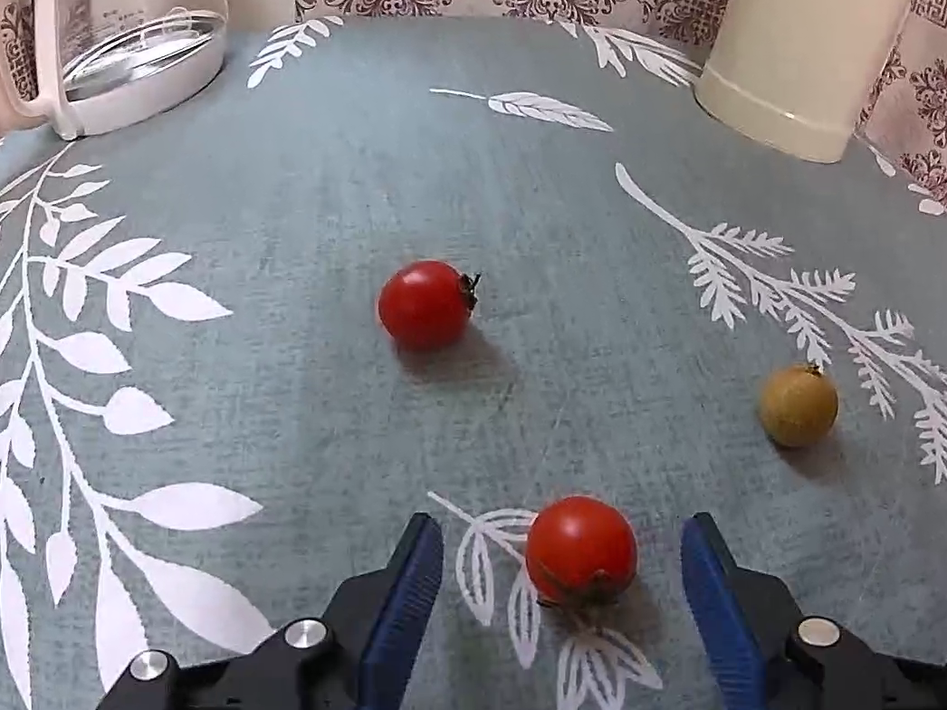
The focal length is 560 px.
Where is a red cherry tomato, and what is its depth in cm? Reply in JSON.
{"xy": [425, 306], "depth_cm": 16.7}
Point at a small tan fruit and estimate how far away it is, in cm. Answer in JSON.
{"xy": [797, 396], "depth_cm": 16.8}
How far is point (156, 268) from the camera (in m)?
0.18
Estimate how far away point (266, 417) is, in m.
0.15
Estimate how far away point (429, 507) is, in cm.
14.7
